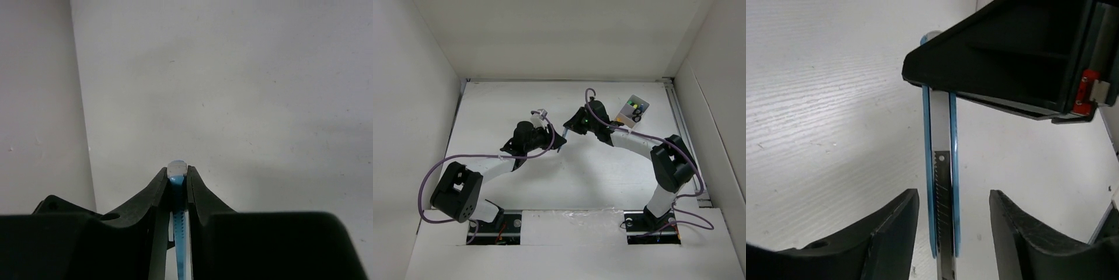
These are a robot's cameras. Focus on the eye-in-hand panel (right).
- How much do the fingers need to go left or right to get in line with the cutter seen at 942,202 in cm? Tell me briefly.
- Estimate: 0.6 cm left.
